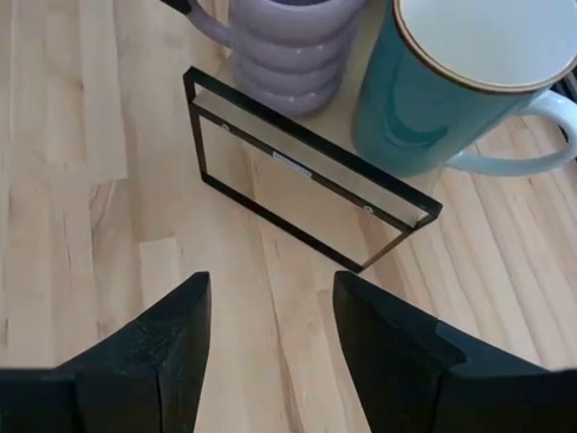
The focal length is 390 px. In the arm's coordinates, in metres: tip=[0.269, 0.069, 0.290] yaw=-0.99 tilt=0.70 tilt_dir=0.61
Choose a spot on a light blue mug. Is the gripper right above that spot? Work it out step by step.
Light blue mug: pixel (471, 58)
Spot straight below the gripper: (256, 336)
Error right in the image ≈ 0.101 m
Error up in the image ≈ 0.116 m
Image right, in the arm's axes = (cos(yaw), sin(yaw)) = (cos(-0.99), sin(-0.99)) = (0.549, -0.836)
Image up, in the arm's axes = (-sin(yaw), cos(yaw)) = (0.836, 0.549)
Move = error right × image right + error up × image up = 0.101 × (0.549, -0.836) + 0.116 × (0.836, 0.549) = (0.152, -0.021) m
Goal = tip + move = (0.269, 0.069) + (0.152, -0.021) = (0.421, 0.048) m
Distance to move = √(0.152² + (-0.021)²) = 0.153 m
Lined up (within 0.02 m)? 0.153 ≥ 0.02, so no
